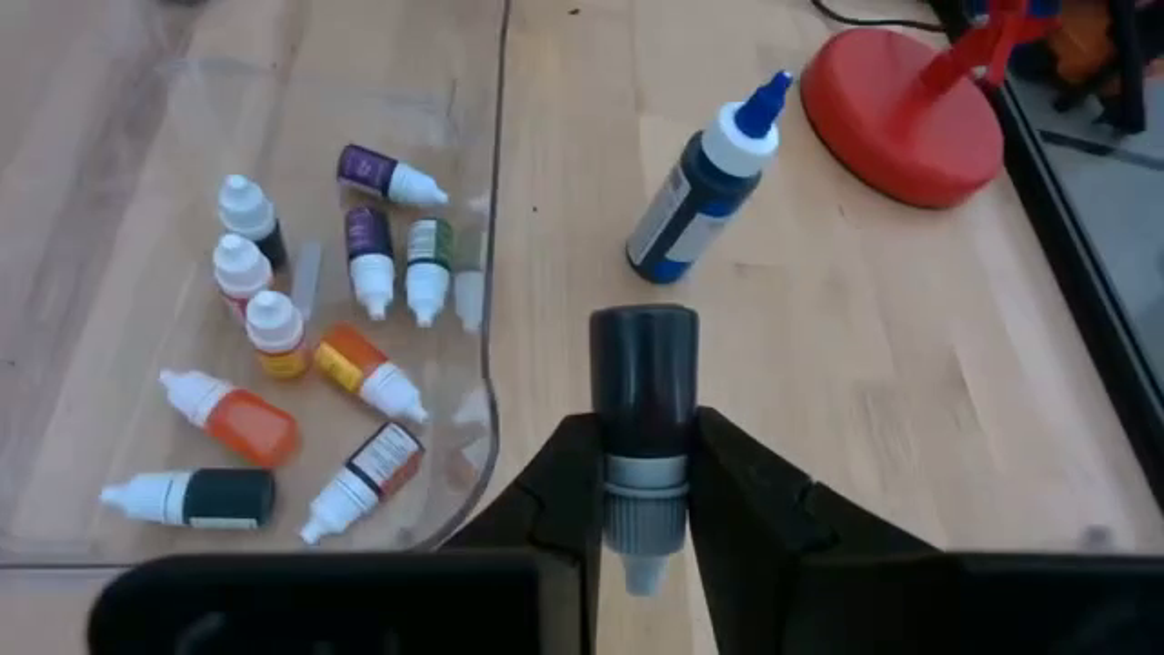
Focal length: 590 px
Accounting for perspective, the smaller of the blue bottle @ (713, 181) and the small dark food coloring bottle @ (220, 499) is the small dark food coloring bottle.
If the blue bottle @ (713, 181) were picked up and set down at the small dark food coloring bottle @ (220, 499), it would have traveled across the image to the left.
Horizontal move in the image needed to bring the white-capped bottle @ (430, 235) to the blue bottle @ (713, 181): right.
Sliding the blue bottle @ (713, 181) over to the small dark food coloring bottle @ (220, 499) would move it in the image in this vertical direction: down.
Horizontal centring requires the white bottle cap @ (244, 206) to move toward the right.
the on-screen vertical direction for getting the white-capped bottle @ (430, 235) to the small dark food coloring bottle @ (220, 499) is down
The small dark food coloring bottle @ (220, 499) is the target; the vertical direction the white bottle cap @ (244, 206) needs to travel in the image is down.
